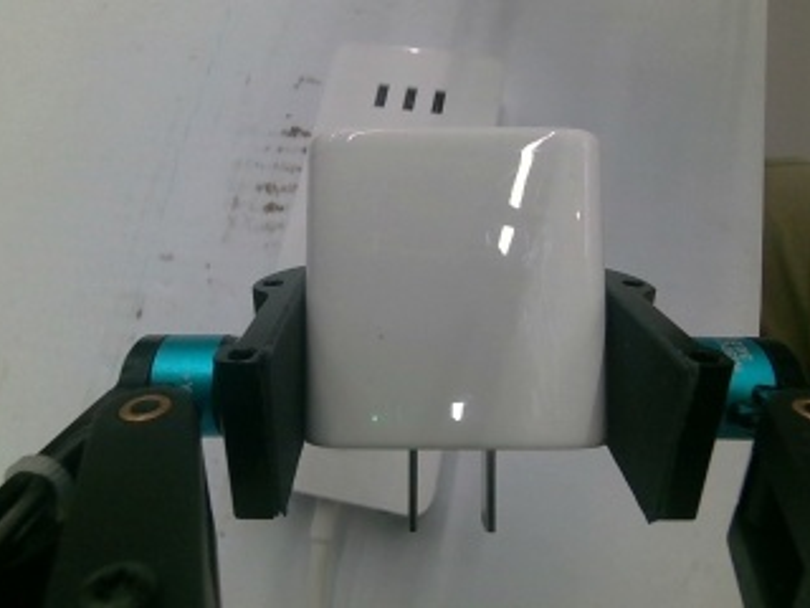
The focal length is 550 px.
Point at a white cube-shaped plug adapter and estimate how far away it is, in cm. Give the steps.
Position in the image: (459, 297)
Opposite edges: (455, 130), (455, 447)
Size in pixels = 447 - 130 = 317 px
True size ~ 4.9 cm
Depth = focal length * true size / size in pixels = 550 * 4.9 / 317 = 8.5 cm
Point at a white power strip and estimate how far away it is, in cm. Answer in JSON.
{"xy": [398, 87], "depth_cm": 26.6}
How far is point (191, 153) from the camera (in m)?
0.300
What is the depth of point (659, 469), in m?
0.073
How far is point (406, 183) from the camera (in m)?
0.086
